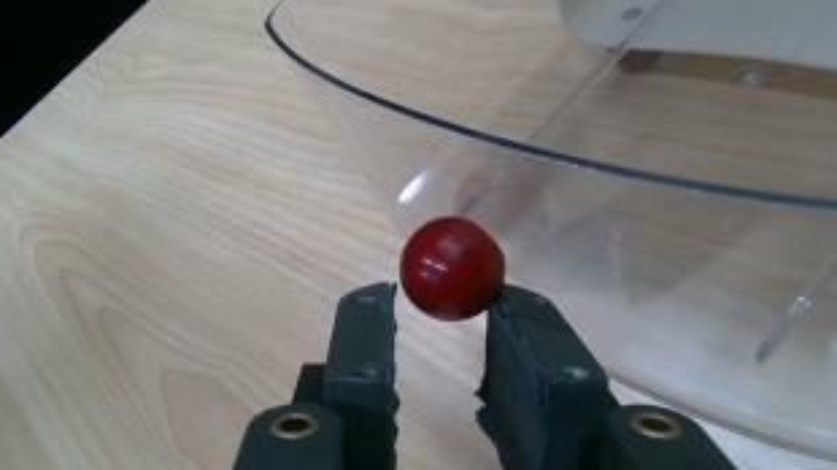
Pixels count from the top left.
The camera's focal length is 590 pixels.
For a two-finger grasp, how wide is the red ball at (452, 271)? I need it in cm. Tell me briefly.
Something like 1.7 centimeters.
